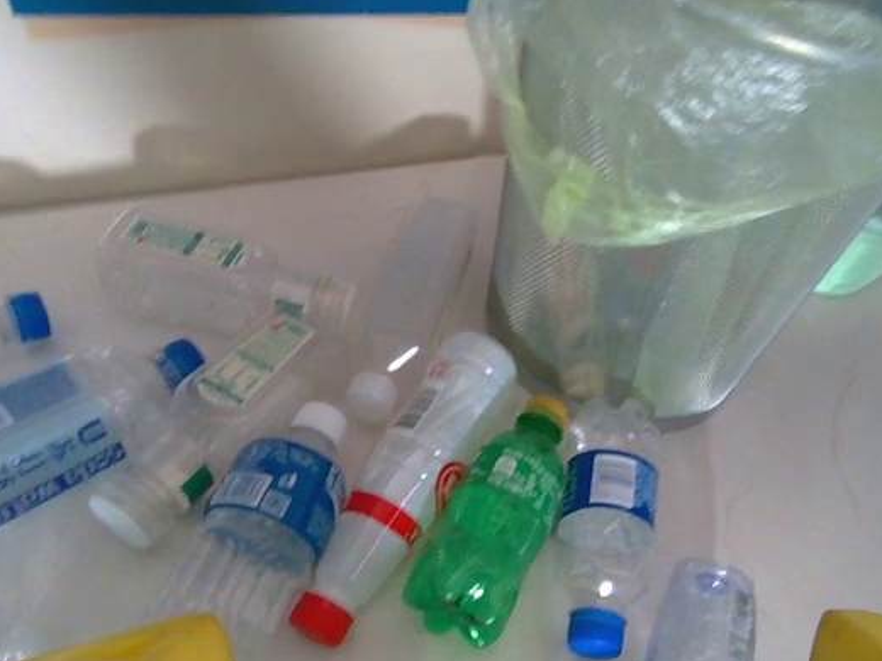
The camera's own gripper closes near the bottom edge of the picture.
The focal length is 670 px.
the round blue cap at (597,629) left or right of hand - right
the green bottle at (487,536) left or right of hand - left
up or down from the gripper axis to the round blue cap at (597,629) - down
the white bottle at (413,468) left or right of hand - left
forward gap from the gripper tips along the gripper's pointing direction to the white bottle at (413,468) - 24.9 centimetres
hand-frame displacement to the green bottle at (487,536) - 1.5 centimetres left, then 14.6 centimetres down, then 21.7 centimetres forward
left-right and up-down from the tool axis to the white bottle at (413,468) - 5.7 centimetres left, then 12.4 centimetres down
